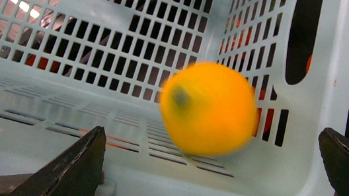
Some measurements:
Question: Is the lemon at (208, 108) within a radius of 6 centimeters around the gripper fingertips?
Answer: no

